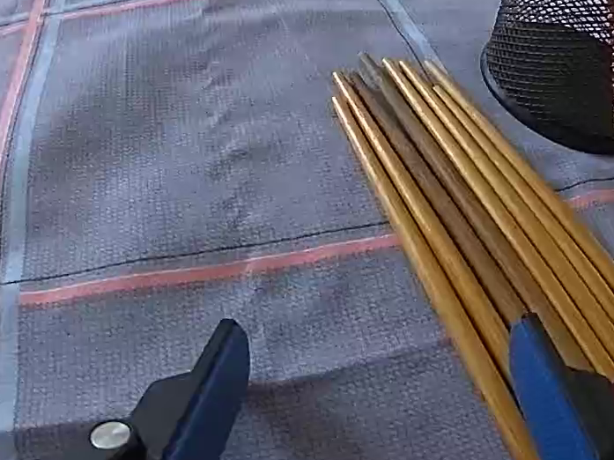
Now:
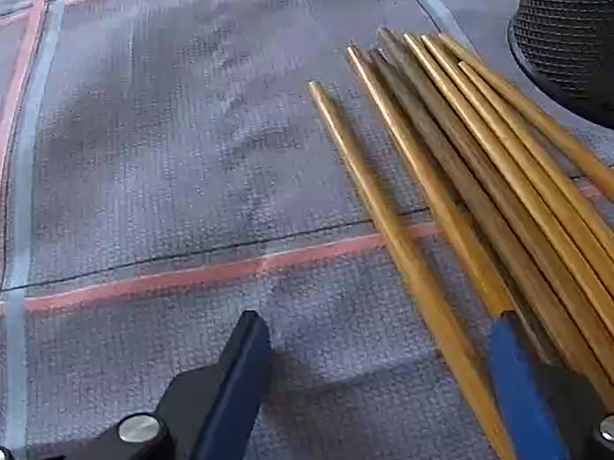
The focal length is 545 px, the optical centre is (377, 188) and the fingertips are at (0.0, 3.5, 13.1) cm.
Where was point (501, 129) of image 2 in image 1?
[473, 148]
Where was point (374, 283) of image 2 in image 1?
[351, 286]
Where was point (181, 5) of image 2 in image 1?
[173, 25]
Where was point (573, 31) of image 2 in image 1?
[542, 58]
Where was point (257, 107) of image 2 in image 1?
[243, 124]
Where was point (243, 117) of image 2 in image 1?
[230, 132]
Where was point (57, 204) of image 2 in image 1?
[51, 207]
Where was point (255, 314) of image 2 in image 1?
[234, 321]
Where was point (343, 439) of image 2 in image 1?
[320, 429]
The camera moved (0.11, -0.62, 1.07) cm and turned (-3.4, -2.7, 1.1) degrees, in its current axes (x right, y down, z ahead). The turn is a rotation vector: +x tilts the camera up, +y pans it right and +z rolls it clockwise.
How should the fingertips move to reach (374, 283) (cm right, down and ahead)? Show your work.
Same point in image 1: (351, 286)
Lens distortion: small
With the camera's turn undone = (351, 286) rotated by (3.4, 2.7, -1.1) degrees = (378, 253)
Shift in y = 253 − 283 = -30 px
Pixels from centre = 253 − 188 = 65 px
Depth = (focal length × move down − pixels from centre × move ahead) / shift = (545 × (-0.62) − 65 × 1.07) / (-30) = (-337.9 − 69.55) / (-30) = -407.45 / (-30) = 13.6 cm
Right of the camera = (x − centre x) × depth / focal length = (374 − 377) × 13.6 / 545 = -0.1 cm
Down from the camera = (y − centre y) × depth / focal length = (283 − 188) × 13.6 / 545 = 2.4 cm
Offset = (right, down, depth) − fingertips = (-0.1, 2.4, 13.6) − (0.0, 3.5, 13.1) = (-0.1, -1.1, 0.5) cm
If I closed now, would that point be between the fingertips? maybe
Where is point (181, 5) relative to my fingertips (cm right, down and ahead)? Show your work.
Same point in image 1: (173, 25)
Lens distortion: too large to triangulate
Depth by eye ≈ 20.4 cm
Right of the camera ≈ -8.0 cm
Down from the camera ≈ -7.5 cm
Offset = (right, down, depth) − fingertips = (-8.0, -7.5, 20.4) − (0.0, 3.5, 13.1) = (-8.0, -11.0, 7.3) cm
If I closed now, would that point be between the fingertips? no
